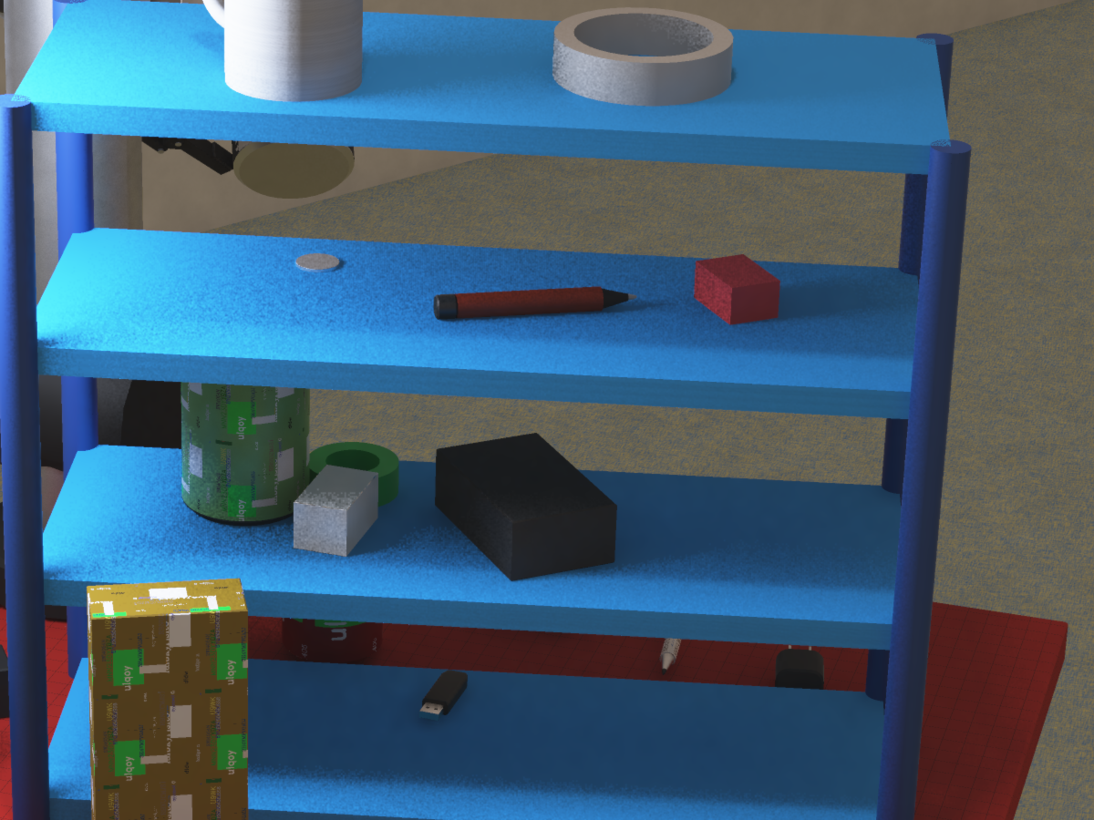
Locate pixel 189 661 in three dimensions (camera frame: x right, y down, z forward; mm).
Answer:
(-193, 136, 1938)

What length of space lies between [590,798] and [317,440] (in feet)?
8.635

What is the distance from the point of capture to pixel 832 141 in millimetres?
1874

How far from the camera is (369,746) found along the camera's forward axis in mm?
2126

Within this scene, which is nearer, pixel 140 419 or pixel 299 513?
pixel 299 513

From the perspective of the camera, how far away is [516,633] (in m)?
2.299

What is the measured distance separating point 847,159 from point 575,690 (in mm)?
462

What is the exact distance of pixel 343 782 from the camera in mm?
2086

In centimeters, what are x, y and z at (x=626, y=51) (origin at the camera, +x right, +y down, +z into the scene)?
(4.4, -19.9, 199.3)

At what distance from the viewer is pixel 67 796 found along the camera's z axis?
2061 millimetres

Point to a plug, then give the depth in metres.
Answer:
(443, 694), 2.167 metres

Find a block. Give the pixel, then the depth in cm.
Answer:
(737, 289), 199.9 cm

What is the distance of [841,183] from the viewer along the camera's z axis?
5.640 metres

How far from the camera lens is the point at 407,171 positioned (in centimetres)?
559.6

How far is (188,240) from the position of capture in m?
2.097

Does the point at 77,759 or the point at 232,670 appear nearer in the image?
the point at 232,670

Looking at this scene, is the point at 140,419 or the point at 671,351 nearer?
the point at 671,351

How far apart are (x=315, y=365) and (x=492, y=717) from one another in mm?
319

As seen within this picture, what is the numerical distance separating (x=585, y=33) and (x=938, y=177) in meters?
0.226
